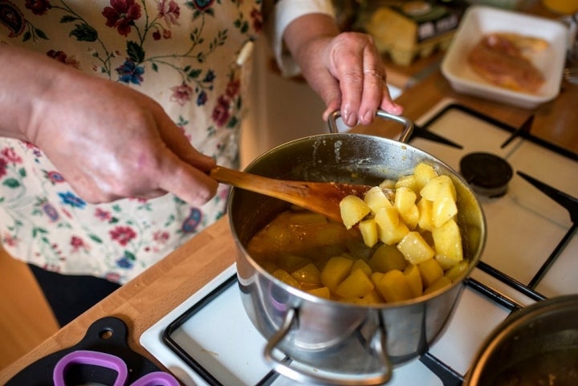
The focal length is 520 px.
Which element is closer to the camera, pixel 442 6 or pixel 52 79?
pixel 52 79

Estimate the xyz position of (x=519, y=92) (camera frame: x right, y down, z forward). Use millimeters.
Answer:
(459, -200, 1027)

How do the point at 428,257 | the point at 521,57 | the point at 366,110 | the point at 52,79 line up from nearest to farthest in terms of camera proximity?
1. the point at 52,79
2. the point at 428,257
3. the point at 366,110
4. the point at 521,57

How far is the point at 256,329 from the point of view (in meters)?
0.57

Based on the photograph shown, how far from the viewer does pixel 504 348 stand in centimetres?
48

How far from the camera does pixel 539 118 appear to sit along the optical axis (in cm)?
101

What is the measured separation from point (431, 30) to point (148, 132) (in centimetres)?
96

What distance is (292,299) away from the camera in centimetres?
43

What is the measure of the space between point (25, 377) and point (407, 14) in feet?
3.57

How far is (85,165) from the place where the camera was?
432 millimetres

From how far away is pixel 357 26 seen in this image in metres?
1.31

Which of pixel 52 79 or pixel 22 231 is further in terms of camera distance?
pixel 22 231

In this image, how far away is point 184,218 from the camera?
903mm

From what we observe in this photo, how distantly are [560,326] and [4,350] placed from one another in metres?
1.34

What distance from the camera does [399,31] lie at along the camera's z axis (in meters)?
1.20

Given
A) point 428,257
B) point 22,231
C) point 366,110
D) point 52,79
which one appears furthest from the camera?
point 22,231

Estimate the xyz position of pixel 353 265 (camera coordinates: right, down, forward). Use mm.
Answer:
(71, 79, 567)

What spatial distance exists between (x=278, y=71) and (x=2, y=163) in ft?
2.53

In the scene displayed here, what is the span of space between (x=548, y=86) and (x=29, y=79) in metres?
0.99

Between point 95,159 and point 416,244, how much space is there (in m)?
0.33

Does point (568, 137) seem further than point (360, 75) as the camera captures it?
Yes

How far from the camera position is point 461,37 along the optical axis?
3.87ft

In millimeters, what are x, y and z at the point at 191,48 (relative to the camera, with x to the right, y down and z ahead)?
(-141, -208, 745)
